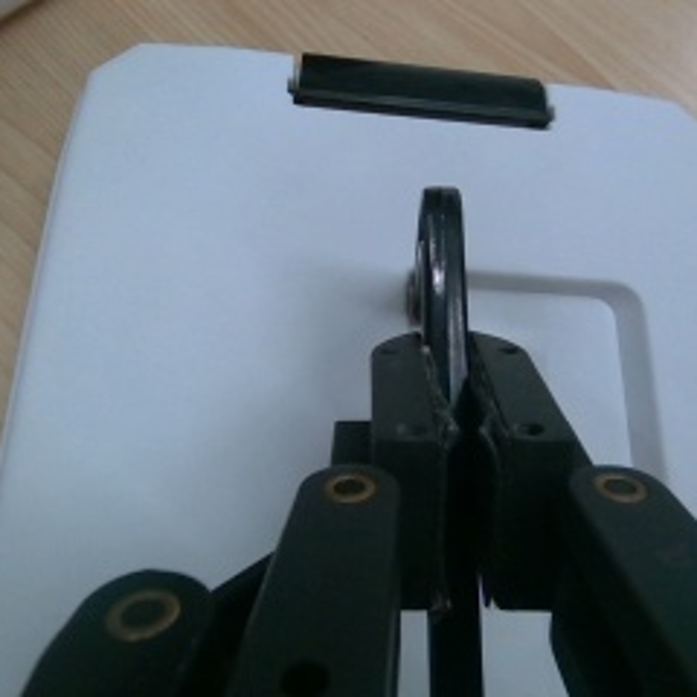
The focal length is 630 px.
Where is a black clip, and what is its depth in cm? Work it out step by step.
Pixel: (422, 88)
Edge pixels: (292, 77), (549, 106)
Apparent size = √((549 − 292)² + (106 − 77)²) = 259 px
Actual size ≈ 7.0 cm
Depth = focal length × actual size / apparent size = 630 × 7.0 / 259 = 17.0 cm
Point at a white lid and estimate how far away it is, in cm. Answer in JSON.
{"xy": [213, 291], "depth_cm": 14.9}
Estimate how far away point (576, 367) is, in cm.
16.5
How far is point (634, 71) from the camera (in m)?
0.22
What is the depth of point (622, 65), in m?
0.22
